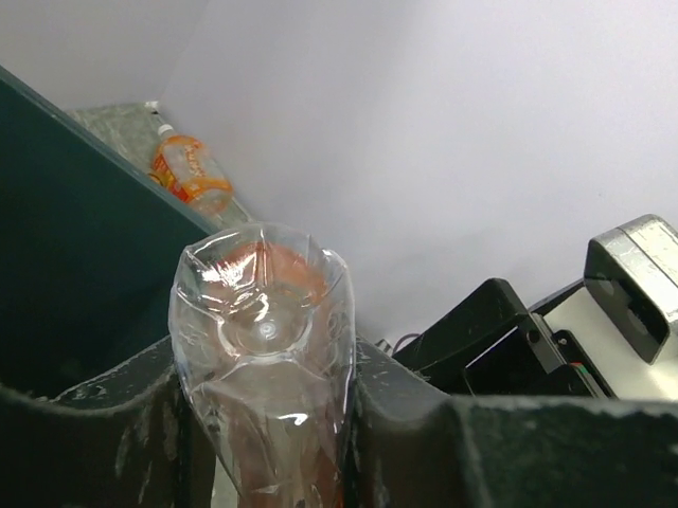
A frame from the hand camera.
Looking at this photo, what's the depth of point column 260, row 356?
Depth: 3.7in.

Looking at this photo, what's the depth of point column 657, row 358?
Depth: 6.9in.

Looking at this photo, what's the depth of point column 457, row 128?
Depth: 29.6in.

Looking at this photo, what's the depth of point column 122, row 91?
Depth: 33.4in.

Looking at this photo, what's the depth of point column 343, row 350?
Depth: 3.9in.

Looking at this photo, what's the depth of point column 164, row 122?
Depth: 37.4in.

